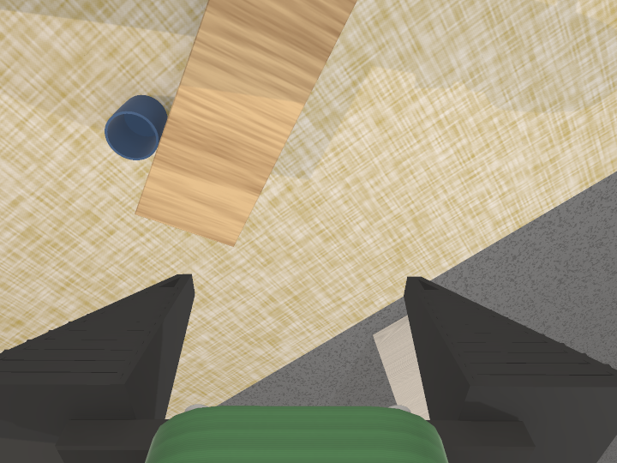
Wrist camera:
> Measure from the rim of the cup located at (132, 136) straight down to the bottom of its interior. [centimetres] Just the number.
5.9
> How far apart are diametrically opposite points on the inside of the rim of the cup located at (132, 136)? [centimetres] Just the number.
4.4
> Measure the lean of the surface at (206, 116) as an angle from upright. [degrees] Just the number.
90
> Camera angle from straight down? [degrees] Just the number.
34
